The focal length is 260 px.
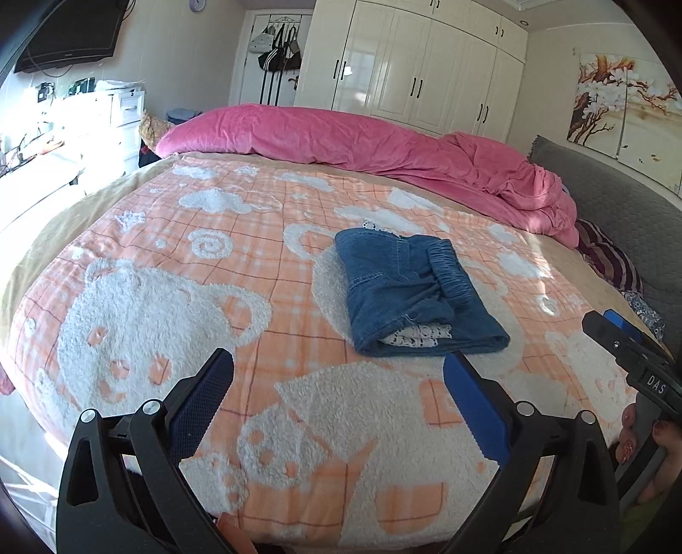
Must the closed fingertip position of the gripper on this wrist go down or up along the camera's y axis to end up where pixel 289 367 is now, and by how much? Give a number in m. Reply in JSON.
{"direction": "down", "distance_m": 0.036}

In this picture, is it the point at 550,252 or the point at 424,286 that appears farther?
the point at 550,252

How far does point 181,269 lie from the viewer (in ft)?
0.881

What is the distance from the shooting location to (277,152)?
2.482 ft

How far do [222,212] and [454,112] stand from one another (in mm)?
2820

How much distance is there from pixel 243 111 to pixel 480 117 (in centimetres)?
262.9

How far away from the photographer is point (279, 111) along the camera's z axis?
2.478ft

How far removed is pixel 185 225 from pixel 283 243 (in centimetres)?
15.9

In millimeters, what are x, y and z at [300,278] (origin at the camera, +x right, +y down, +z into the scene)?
(-44, -3, 303)

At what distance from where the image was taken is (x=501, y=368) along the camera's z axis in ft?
0.783

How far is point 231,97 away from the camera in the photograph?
8.456ft

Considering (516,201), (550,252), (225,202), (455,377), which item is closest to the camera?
(455,377)

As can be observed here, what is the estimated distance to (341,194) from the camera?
567 mm

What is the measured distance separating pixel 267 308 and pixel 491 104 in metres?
3.167

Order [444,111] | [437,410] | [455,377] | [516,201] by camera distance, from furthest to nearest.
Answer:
[444,111] → [516,201] → [437,410] → [455,377]

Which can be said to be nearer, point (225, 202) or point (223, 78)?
point (225, 202)

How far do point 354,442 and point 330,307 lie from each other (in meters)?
0.140

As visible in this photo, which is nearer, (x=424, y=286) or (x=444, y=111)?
(x=424, y=286)

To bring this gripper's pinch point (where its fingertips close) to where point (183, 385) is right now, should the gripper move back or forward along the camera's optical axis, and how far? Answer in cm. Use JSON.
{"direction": "back", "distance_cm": 5.4}

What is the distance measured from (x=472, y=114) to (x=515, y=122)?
0.572 m

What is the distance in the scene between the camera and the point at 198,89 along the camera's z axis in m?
1.848

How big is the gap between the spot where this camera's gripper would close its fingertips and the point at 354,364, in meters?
0.097

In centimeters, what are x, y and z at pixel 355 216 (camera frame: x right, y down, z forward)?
(3.2, -12.1, 48.0)

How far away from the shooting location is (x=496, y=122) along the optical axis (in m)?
2.132

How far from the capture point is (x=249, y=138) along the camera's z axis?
0.729 m

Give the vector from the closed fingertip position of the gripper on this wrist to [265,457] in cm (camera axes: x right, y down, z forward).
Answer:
(-5.0, 8.6, 1.4)

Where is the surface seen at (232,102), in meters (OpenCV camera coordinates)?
(-1.377, -2.316, 2.609)
